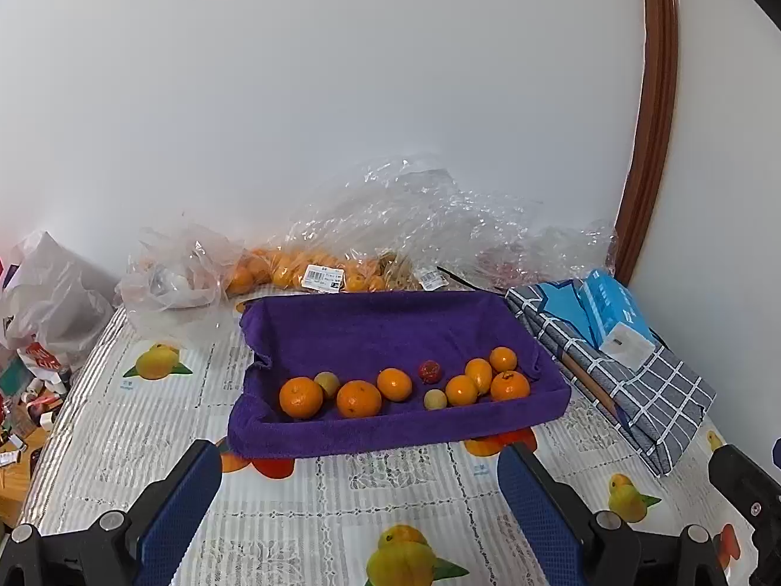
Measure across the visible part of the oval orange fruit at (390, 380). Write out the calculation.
Physical size ≈ 3.6 cm
Edges: (381, 371), (407, 397)
Size in the image = √((407 − 381)² + (397 − 371)²) = 37 px
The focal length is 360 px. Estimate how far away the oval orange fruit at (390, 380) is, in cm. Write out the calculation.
Depth = focal length × physical size / size in the image = 360 × 3.6 / 37 = 35.0 cm
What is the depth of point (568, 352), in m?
0.402
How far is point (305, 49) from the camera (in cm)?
40.4
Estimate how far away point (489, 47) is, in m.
0.416
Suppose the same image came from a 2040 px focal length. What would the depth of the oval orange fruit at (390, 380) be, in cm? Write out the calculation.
Depth = focal length × physical size / size in the image = 2040 × 3.6 / 37 = 198.5 cm
